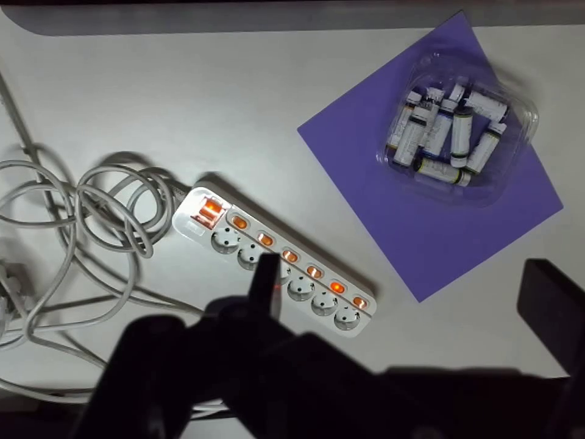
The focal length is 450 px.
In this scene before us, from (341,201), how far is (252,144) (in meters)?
0.147

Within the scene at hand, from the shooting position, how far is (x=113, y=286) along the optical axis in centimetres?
66.1

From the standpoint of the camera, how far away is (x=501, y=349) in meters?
0.726

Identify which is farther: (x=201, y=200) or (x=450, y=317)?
(x=450, y=317)

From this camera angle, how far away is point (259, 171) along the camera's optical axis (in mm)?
614

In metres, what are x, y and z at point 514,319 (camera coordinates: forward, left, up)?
(0.707, -0.360, -0.162)

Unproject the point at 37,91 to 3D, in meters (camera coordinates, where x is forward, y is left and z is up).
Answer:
(0.570, 0.312, 0.157)

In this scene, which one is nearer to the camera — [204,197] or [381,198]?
[204,197]

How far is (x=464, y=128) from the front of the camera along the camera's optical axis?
563 mm

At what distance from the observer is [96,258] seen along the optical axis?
646 millimetres

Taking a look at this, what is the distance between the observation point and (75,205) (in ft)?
1.956

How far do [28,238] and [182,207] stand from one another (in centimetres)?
22.1

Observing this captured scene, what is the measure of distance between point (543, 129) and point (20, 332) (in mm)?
797

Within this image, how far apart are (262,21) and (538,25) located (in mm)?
355

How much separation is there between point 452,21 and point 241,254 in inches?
16.23

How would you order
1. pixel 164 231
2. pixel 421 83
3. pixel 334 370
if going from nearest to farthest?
pixel 334 370 < pixel 421 83 < pixel 164 231

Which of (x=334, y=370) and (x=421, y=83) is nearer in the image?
(x=334, y=370)

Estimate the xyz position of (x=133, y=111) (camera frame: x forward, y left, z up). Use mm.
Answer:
(583, 202, 138)

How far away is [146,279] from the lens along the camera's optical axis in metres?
0.660

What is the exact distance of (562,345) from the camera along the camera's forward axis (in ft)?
0.426

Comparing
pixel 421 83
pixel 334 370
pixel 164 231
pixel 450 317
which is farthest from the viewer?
pixel 450 317

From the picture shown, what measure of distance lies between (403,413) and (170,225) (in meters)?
0.577

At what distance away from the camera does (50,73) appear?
56.4 centimetres
